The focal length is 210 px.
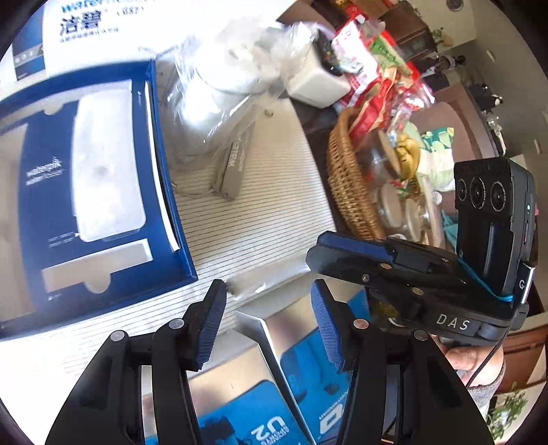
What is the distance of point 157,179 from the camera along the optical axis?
4.82 inches

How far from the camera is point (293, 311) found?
7.60 inches

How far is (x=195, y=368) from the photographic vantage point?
61mm

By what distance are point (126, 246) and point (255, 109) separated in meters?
0.141

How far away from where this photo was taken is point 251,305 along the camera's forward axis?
21.8cm

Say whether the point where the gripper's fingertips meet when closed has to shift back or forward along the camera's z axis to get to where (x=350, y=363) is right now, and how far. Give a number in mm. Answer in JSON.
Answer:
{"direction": "back", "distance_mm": 71}

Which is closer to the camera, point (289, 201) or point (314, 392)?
point (314, 392)

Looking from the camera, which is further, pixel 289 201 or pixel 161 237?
pixel 289 201

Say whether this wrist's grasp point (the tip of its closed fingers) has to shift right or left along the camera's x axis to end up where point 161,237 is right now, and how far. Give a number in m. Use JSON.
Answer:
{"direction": "left", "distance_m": 0.071}

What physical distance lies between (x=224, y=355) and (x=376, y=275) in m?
0.138

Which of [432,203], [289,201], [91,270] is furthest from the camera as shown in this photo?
[432,203]

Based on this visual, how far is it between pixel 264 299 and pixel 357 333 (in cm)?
16.9

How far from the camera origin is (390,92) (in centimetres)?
28.9

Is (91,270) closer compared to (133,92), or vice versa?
(91,270)

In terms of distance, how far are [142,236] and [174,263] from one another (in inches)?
1.11

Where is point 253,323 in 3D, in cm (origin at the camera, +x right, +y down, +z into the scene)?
(-1.4, 9.2, 18.6)

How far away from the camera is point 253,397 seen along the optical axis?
146 millimetres

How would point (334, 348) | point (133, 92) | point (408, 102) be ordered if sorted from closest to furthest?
point (334, 348), point (133, 92), point (408, 102)

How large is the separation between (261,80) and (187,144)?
87mm

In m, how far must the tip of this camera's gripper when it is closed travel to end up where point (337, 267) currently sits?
0.047

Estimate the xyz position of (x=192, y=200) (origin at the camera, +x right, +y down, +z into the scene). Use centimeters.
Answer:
(-8.3, -2.9, 21.6)

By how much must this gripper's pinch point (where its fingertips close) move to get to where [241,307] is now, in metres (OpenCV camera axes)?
(-0.030, 0.054, 0.089)

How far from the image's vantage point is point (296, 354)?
0.594 feet

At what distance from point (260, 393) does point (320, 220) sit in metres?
0.256

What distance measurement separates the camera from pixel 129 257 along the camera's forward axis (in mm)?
112

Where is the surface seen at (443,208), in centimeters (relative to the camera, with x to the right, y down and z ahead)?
(124.1, -12.8, 111.5)

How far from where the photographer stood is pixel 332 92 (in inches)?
13.34
